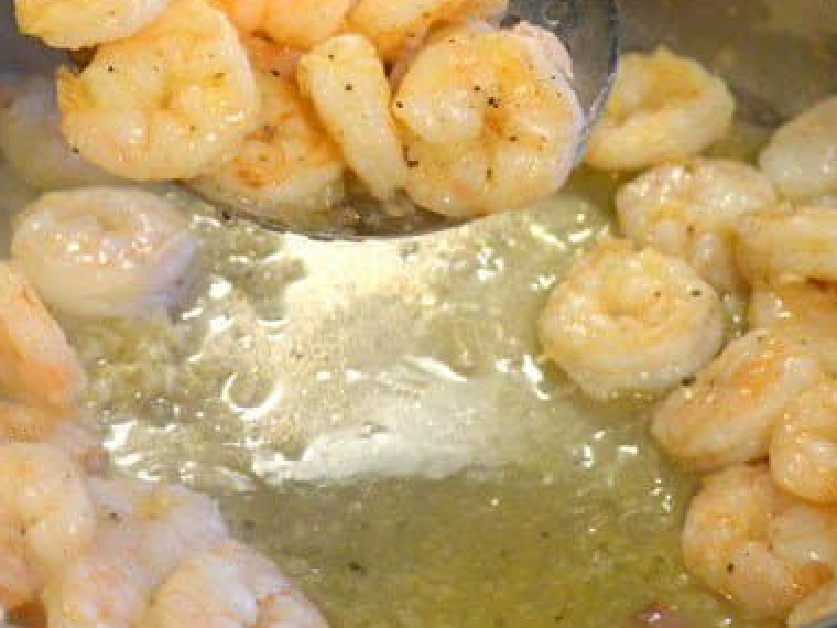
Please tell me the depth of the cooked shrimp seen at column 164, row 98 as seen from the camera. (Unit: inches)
Approximately 26.2 in.
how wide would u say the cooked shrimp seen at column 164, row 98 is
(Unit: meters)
I'd estimate 0.043 m.
